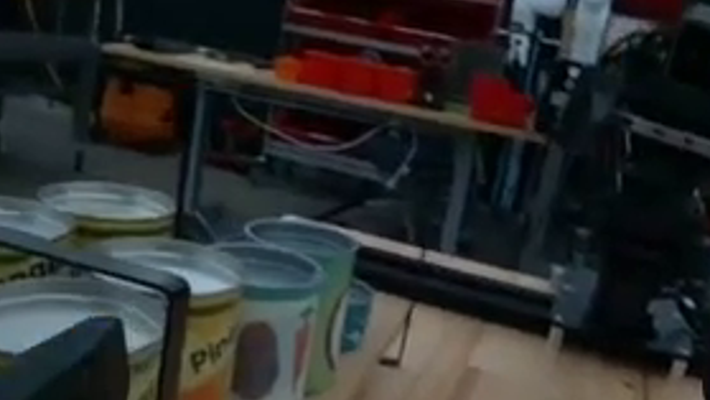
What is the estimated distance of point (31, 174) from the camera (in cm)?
367.3

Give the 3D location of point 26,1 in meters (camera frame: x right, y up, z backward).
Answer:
(-1.441, 0.871, -3.649)

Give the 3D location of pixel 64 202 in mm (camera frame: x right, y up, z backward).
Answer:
(-144, -1, -410)

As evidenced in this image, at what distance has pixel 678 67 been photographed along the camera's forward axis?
1.906ft

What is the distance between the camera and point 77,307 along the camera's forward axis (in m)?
0.298

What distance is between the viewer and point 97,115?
386.7 cm

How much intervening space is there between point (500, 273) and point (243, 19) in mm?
3226

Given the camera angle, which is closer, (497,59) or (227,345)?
(227,345)

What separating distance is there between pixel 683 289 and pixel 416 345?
26.2 centimetres

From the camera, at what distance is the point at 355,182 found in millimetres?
3608

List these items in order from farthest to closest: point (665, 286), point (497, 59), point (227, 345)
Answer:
1. point (497, 59)
2. point (665, 286)
3. point (227, 345)

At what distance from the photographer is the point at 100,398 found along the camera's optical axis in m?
0.096

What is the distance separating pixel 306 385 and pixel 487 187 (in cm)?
269.6

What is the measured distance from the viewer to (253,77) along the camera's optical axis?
3.111 m

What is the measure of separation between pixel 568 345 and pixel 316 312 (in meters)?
0.401

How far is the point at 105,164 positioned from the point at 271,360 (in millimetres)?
3523

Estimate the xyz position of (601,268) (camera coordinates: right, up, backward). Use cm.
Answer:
(22.3, -6.2, -73.9)

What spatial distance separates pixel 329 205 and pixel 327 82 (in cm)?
63.0

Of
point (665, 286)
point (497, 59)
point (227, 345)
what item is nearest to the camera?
point (227, 345)

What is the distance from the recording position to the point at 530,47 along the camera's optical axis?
106.28 inches

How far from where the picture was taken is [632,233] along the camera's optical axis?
70.9 centimetres

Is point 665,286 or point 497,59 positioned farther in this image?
point 497,59
